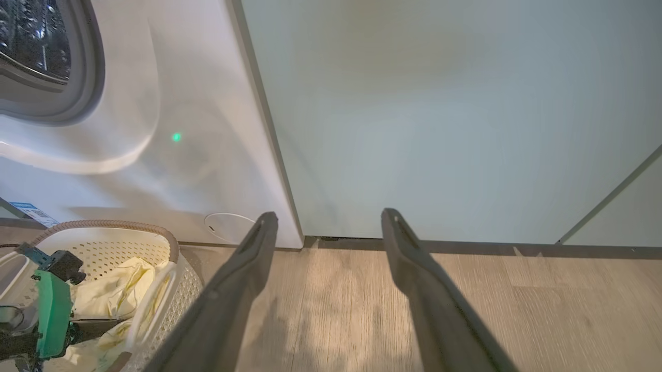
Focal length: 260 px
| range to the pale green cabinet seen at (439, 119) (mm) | 244 |
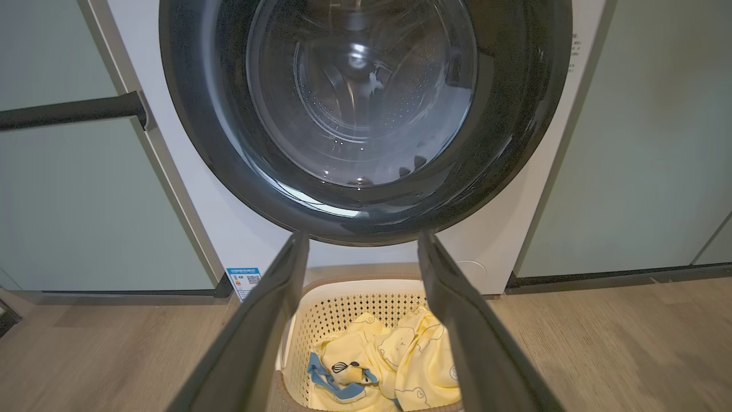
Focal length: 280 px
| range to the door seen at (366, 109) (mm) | 407 |
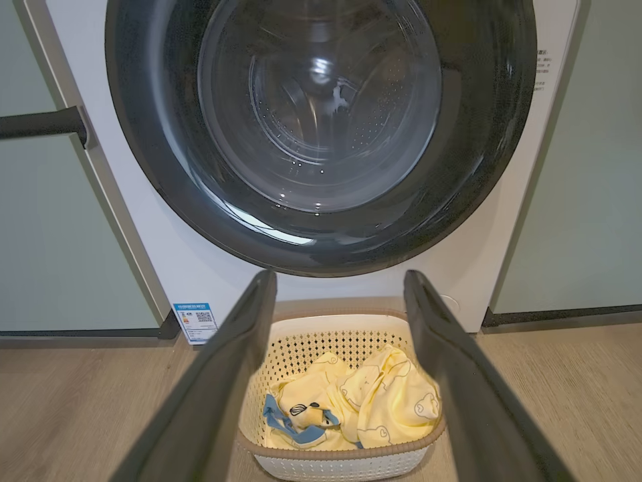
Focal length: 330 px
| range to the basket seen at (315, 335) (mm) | 597 |
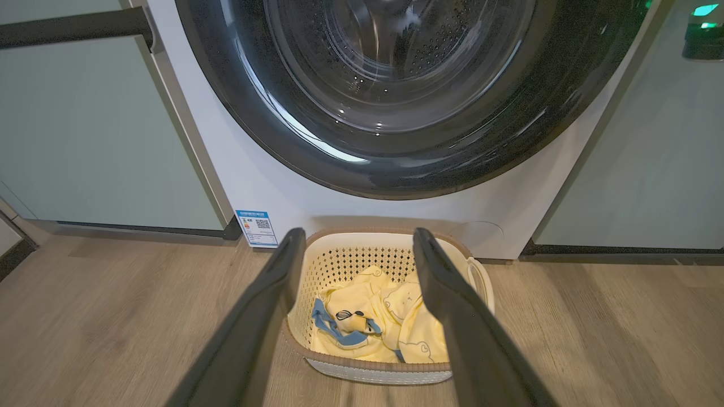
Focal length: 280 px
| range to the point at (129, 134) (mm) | 451 |
